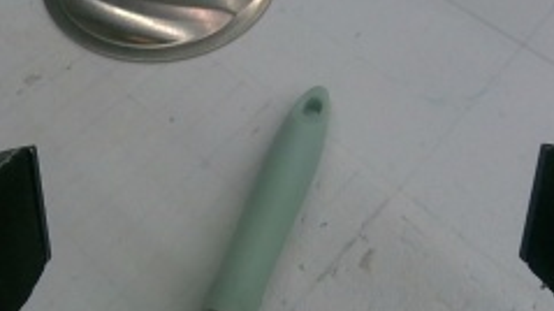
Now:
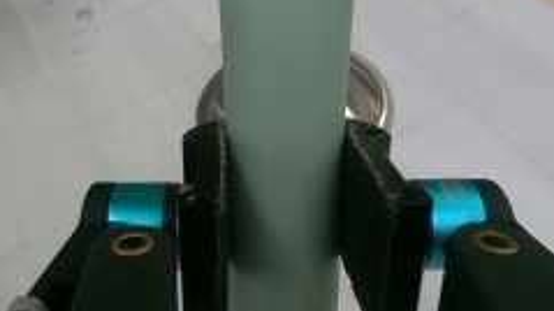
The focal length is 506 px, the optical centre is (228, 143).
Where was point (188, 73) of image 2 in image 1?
out of view
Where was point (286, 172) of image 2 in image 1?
moved
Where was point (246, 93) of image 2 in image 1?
moved
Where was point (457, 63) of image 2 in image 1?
out of view
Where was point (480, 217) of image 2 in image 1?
on the gripper
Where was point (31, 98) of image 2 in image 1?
out of view
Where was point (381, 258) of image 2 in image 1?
on the gripper
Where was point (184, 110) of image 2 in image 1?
out of view
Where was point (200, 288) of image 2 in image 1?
on the gripper
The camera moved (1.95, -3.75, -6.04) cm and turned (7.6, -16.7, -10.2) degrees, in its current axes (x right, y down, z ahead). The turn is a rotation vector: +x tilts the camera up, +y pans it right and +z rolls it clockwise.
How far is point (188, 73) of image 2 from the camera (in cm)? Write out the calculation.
Same point in image 1: out of view, so can't triangulate
Depth by eye ≈ 42.5 cm
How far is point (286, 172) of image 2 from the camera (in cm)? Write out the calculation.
Same point in image 1: it moved, so can't triangulate
Depth by eye ≈ 8.3 cm
